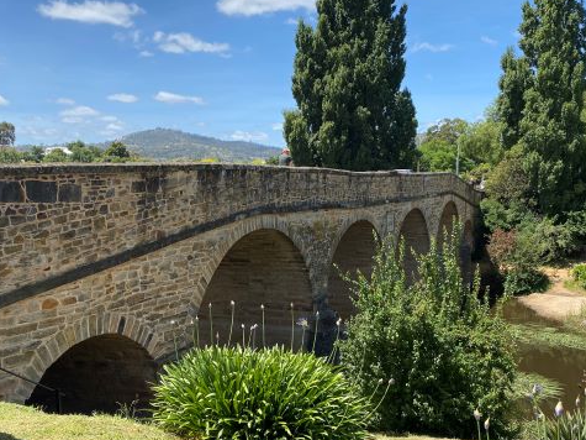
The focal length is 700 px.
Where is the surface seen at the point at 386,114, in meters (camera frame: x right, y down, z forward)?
(4.41, -4.95, 32.84)

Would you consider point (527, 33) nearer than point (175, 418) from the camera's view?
No

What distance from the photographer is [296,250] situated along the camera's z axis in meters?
15.1

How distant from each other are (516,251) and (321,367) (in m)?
26.5

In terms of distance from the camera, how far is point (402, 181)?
74.3 ft

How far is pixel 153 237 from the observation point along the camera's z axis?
391 inches

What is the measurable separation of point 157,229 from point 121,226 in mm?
780

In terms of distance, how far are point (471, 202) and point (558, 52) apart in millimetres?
8176

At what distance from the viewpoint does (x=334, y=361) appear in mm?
14825

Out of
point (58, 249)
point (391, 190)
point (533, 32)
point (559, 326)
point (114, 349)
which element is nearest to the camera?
point (58, 249)

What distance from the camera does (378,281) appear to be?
11.6 meters

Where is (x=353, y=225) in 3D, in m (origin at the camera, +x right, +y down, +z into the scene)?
(1.71, 0.16, 19.70)

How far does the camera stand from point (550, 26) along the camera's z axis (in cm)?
3152

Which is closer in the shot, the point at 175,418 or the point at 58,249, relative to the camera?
the point at 175,418

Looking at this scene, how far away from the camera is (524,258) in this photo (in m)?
31.4

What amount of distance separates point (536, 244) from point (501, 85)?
804 cm

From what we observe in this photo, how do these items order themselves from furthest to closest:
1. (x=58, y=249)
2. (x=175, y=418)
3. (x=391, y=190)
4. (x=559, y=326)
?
(x=559, y=326) > (x=391, y=190) > (x=58, y=249) > (x=175, y=418)

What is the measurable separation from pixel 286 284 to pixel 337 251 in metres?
6.41

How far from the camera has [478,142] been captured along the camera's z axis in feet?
146

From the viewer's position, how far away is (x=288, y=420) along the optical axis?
651cm

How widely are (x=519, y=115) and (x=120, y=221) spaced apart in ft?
93.5

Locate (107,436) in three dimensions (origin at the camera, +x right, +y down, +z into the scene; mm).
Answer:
(-1685, 1974, 6374)

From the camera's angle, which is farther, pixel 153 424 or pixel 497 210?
pixel 497 210
